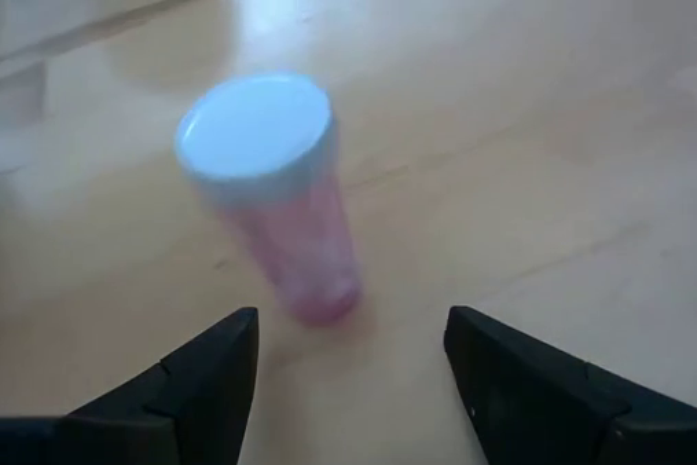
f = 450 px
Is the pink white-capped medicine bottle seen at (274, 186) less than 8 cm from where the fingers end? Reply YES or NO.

YES

